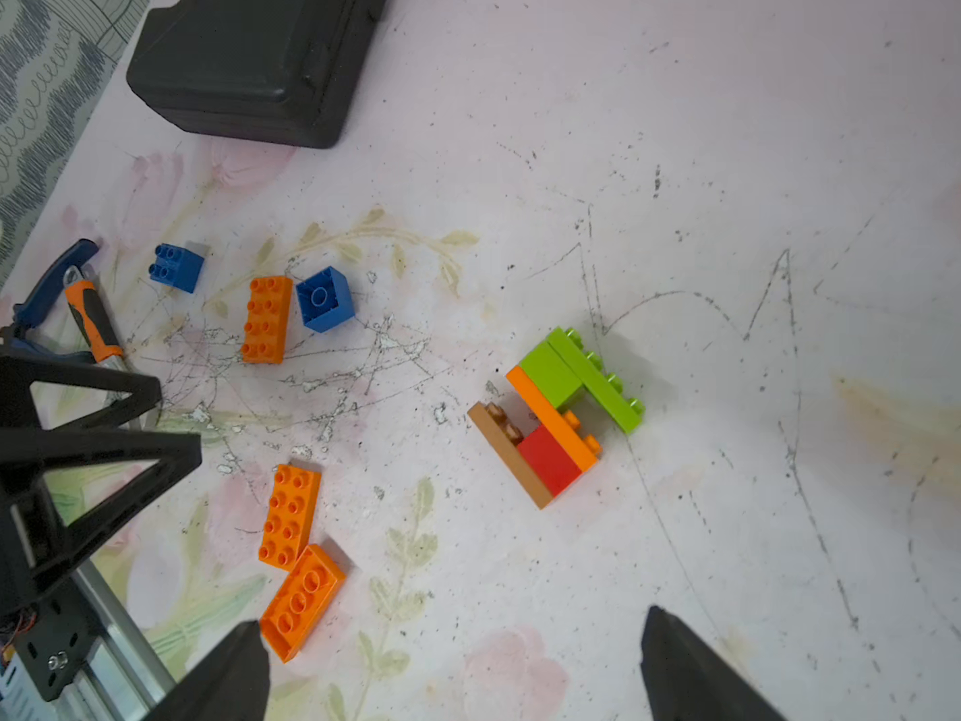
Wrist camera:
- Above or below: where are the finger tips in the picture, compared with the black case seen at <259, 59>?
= Below.
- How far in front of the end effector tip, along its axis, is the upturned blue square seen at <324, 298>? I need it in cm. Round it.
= 26
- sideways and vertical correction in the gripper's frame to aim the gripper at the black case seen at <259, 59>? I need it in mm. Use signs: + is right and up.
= [-138, 137]
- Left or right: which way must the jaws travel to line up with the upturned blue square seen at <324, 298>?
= left
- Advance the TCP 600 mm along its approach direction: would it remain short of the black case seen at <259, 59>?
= Nope.
